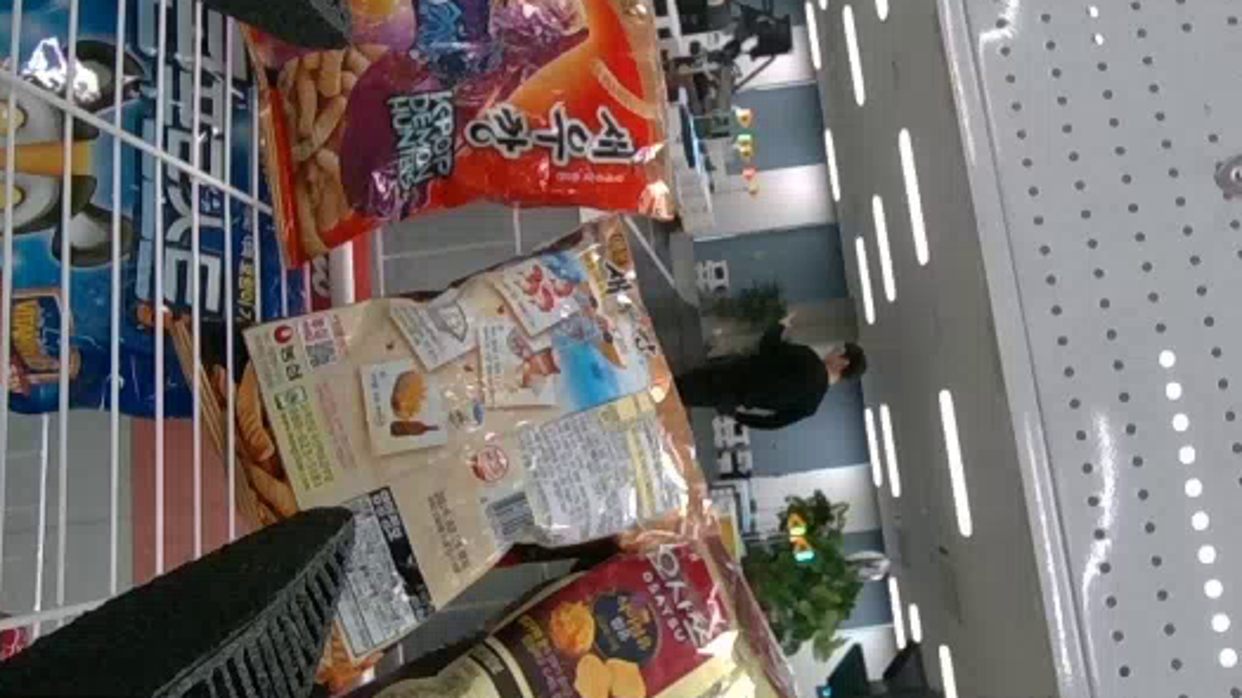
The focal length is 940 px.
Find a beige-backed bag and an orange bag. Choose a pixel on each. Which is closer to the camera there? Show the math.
Beige-backed bag: at (476, 408), depth ≈ 40.5 cm
Orange bag: at (486, 81), depth ≈ 45.6 cm
Comparison: 40.5 < 45.6
Closer: beige-backed bag
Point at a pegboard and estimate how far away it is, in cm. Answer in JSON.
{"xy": [1186, 306], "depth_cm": 47.2}
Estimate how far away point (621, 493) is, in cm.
43.4
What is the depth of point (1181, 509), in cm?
45.3
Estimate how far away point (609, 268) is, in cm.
47.4
